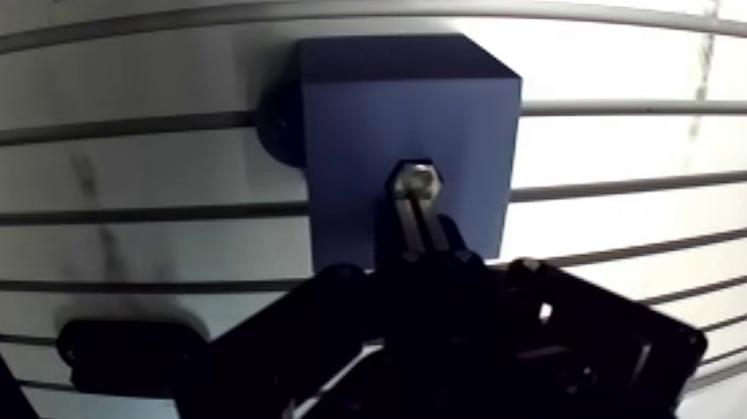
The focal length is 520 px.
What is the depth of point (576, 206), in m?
0.270
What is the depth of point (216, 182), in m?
0.255
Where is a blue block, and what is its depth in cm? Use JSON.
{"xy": [413, 97], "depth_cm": 16.5}
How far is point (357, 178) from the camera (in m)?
0.177
